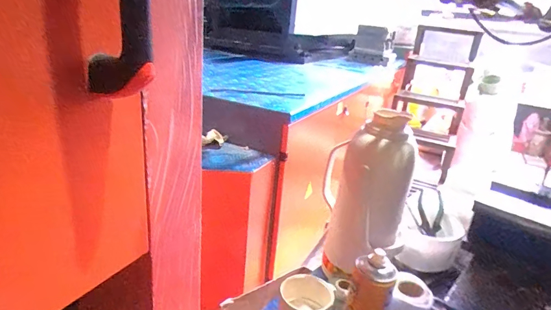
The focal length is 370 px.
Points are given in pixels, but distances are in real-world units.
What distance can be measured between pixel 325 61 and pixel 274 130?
117.1 cm

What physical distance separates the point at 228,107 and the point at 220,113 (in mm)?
34

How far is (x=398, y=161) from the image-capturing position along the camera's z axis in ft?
2.061

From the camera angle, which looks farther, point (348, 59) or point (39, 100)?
point (348, 59)

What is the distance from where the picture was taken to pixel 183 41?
23.69 inches

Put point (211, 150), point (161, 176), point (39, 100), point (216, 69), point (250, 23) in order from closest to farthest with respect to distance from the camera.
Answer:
point (39, 100) → point (161, 176) → point (211, 150) → point (216, 69) → point (250, 23)

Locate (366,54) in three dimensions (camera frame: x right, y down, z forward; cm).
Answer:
(59.1, -64.9, 236.9)

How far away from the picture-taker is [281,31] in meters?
2.201

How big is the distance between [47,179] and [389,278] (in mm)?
599

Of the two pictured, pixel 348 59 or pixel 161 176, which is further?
pixel 348 59

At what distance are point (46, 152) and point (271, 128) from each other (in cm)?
69.0

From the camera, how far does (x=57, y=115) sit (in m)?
0.551

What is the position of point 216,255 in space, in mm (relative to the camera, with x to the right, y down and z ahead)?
(-186, 317, 1156)

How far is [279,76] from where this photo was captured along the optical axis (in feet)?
5.447

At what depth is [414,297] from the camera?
584mm

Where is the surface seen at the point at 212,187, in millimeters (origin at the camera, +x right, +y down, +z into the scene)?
(-177, 91, 1035)

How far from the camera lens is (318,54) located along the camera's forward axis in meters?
2.219

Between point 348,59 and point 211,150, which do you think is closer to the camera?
point 211,150

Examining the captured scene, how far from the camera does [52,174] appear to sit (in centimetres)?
64.7

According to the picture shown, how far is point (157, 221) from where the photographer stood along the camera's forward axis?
65.0 centimetres

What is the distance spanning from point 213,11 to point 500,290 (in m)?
1.801

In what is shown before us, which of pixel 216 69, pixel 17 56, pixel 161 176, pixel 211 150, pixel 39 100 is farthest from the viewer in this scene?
pixel 216 69

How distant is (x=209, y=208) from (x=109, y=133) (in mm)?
550
